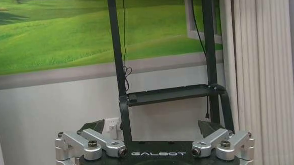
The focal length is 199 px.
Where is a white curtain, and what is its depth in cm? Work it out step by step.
Location: (261, 56)
Edges: (224, 67), (292, 63)
Size in pixels = sqrt((292 - 224)^2 + (67 - 63)^2) = 68 px
True size: about 37.2 cm
Distance = focal length * true size / size in pixels = 199 * 37.2 / 68 = 108.9 cm
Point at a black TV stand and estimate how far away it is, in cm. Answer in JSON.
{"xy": [165, 92], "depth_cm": 106.5}
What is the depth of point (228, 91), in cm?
114.5
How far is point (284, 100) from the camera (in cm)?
112.8
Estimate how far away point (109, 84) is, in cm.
120.0
